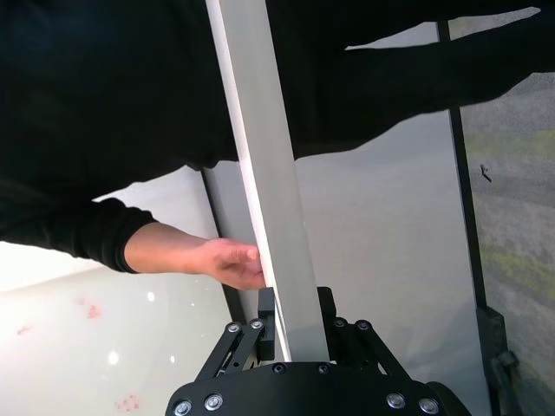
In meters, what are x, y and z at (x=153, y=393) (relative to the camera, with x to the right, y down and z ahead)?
(-0.509, 0.789, 1.423)

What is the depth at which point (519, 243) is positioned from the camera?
1284mm

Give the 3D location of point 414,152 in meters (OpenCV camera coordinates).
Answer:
(0.608, -0.239, 1.466)

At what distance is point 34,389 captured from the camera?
4.394ft

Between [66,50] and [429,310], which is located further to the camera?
[429,310]

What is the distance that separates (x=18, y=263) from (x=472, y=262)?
1912mm

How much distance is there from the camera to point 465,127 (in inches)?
56.64

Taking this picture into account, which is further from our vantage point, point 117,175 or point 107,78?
point 117,175

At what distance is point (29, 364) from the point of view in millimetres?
1322

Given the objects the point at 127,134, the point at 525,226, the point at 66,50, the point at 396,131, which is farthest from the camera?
the point at 396,131

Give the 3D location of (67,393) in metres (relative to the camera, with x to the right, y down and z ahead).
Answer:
(-0.840, 0.753, 1.363)

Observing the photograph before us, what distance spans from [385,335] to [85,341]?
4.262ft

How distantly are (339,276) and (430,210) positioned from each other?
19.95 inches

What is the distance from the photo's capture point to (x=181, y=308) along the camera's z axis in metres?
1.390

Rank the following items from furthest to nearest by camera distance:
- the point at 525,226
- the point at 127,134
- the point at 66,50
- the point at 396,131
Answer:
the point at 396,131 > the point at 525,226 > the point at 127,134 > the point at 66,50

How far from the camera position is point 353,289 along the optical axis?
1528mm

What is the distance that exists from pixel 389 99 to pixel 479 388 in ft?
5.933

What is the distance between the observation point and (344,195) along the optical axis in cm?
145.2

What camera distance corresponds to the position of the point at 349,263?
4.937ft

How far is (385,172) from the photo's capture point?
146.1 cm

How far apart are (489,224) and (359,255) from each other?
0.562 meters

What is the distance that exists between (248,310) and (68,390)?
2.583 feet

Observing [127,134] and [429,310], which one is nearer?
[127,134]
